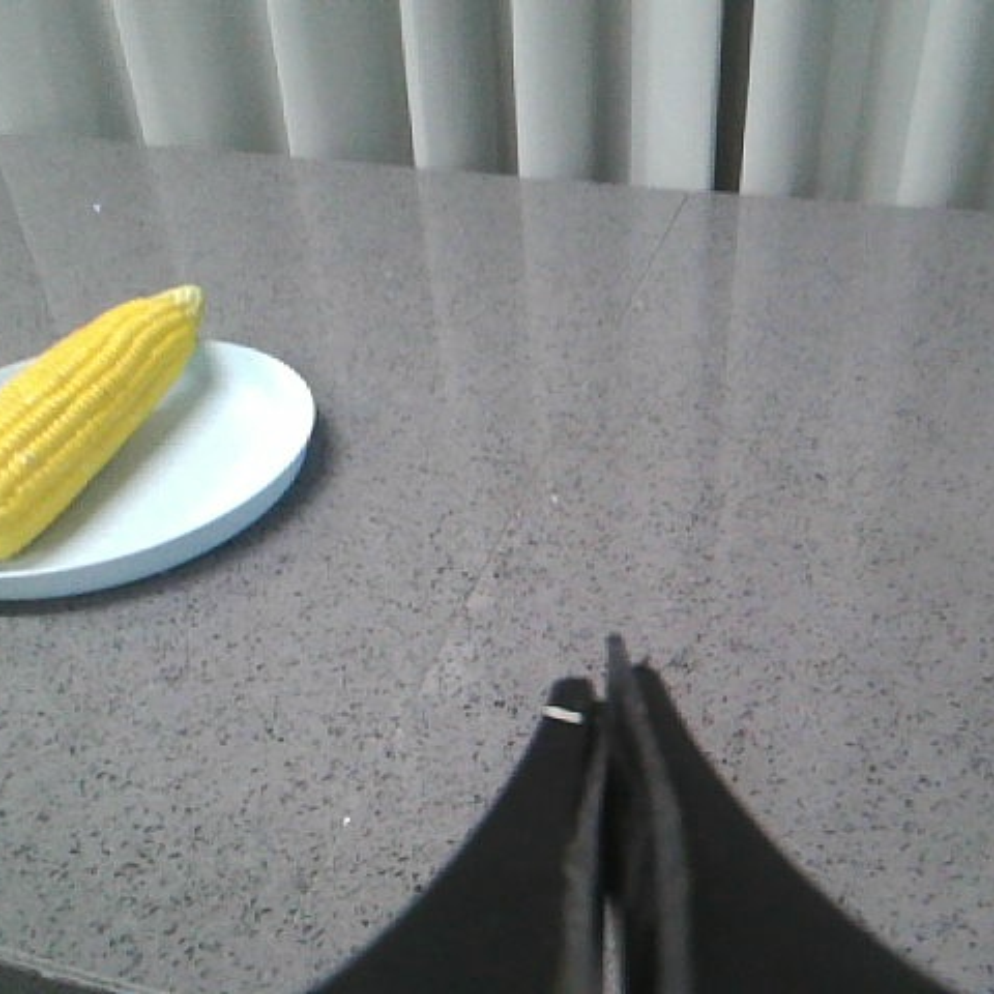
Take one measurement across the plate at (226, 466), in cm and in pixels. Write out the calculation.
Real size ≈ 15.7 cm
Edge pixels: (10, 600), (299, 377)
Size in the image = sqrt((299 - 10)^2 + (600 - 377)^2) = 365 px
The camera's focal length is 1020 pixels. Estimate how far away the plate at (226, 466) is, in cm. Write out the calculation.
Distance = focal length * real size / size in the image = 1020 * 15.7 / 365 = 43.9 cm
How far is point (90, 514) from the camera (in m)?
0.426
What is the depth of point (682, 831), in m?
0.080
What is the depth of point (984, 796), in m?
0.309
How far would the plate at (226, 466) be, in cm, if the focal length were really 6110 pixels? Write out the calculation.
Distance = focal length * real size / size in the image = 6110 * 15.7 / 365 = 262.8 cm
